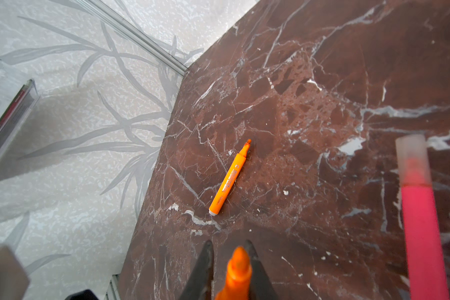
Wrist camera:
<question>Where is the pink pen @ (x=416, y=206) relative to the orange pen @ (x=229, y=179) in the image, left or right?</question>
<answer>right</answer>
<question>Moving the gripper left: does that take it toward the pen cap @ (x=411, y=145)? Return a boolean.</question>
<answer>false</answer>
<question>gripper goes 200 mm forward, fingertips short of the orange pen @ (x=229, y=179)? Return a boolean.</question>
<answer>false</answer>
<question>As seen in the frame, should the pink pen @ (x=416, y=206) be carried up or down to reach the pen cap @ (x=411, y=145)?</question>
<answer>up</answer>
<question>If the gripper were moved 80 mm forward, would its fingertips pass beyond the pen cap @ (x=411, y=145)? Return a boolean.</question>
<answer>true</answer>
